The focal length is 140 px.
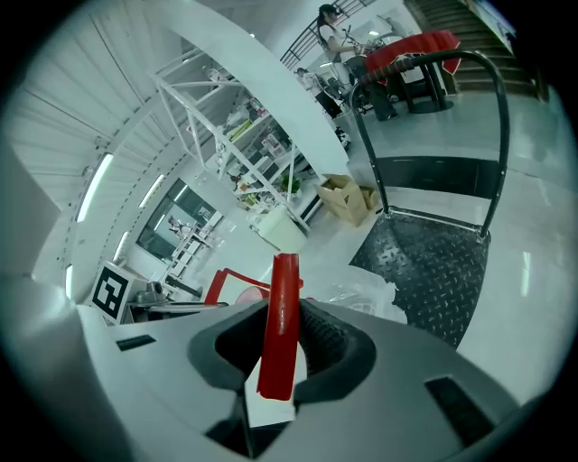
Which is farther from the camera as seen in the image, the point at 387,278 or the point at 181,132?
the point at 181,132

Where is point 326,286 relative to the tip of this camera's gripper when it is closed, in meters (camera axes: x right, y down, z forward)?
(0.287, 0.312, 0.788)

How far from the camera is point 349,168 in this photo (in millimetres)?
1069

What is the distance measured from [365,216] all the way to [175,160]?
5850mm

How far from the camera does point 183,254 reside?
4.75 meters

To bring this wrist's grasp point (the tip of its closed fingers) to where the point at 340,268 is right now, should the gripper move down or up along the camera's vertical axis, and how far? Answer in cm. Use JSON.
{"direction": "down", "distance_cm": 18.5}

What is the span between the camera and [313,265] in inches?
42.24

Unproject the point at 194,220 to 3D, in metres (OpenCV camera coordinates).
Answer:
(-3.816, -0.566, 5.080)

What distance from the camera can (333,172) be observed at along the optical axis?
1.09 meters

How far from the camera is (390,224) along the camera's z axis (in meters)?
0.63

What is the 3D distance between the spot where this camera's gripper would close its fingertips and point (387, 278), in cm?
62.5

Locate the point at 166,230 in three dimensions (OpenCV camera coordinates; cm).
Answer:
(-492.8, -14.9, 458.8)

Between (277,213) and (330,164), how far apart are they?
23.78 inches

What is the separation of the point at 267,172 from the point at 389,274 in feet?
3.59

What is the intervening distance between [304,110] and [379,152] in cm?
68.3

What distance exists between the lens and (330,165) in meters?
1.05

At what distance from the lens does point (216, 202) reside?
16.872 ft

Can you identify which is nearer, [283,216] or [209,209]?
[283,216]

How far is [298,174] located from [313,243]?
939 mm

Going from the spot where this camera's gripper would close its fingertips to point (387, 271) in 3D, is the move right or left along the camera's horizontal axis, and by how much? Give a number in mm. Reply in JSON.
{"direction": "right", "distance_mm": 468}

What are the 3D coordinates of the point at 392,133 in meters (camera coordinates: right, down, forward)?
(1.003, -0.947, 0.921)

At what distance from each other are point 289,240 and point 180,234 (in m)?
3.82

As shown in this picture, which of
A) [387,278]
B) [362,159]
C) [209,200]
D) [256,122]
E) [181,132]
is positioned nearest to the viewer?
[387,278]

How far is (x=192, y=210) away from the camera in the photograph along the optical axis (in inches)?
194.90

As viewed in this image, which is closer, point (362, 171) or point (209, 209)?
point (362, 171)

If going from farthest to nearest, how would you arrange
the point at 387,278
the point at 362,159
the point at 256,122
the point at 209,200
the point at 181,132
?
1. the point at 209,200
2. the point at 181,132
3. the point at 362,159
4. the point at 256,122
5. the point at 387,278

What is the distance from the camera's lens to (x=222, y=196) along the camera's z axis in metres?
5.17
